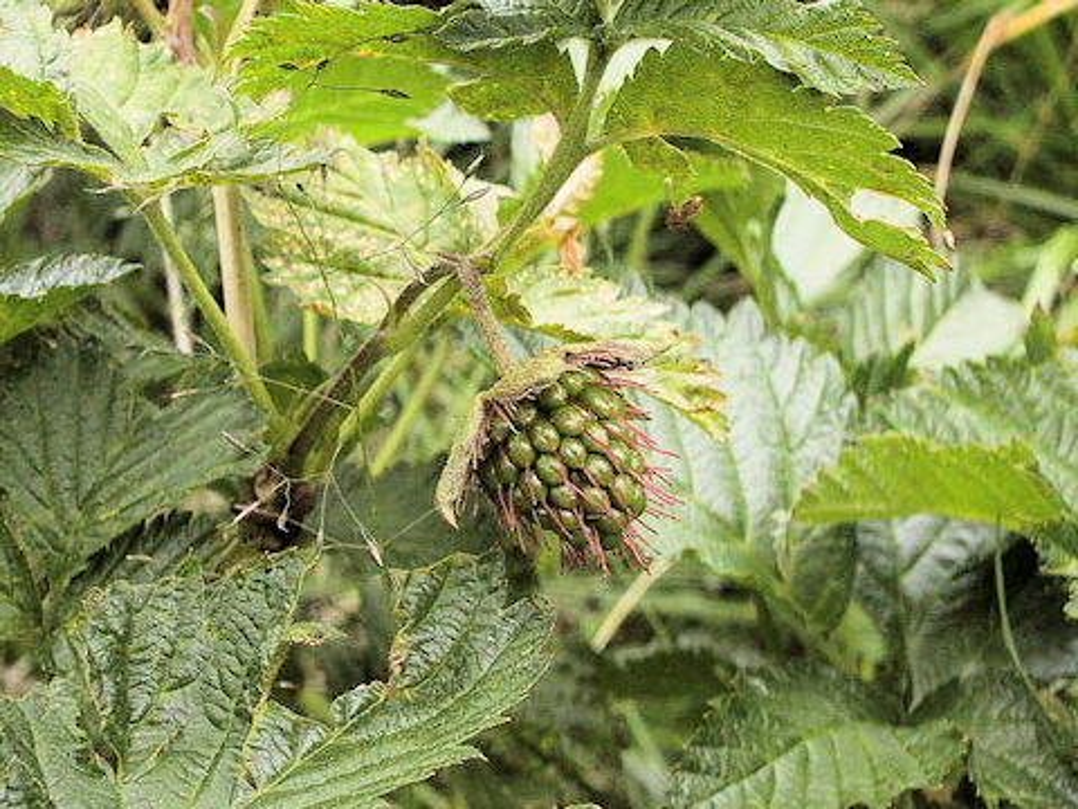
[request] Quick one: depth of the green leaf located at (782, 142)? A rough figure will do.
[reply] 21 cm.
[request] In three-dimensional space, how far apart are the hairy stem located at (394, 338) and the green leaf located at (782, 142)? A rough figure will do.
[reply] 5 cm.
[request] What's the depth of the hairy stem located at (394, 338) in this frame? A rough figure will do.
[reply] 23 cm.
[request] camera to the unripe blackberry located at (562, 455) distance pls
A rough figure will do.
[reply] 21 cm.
[request] How far is the surface at (571, 21) from the surface at (477, 639)? A rough figure will do.
[reply] 7 cm.
[request] What distance is the surface at (571, 21) from the camera at? A rough figure will do.
[reply] 20 cm.
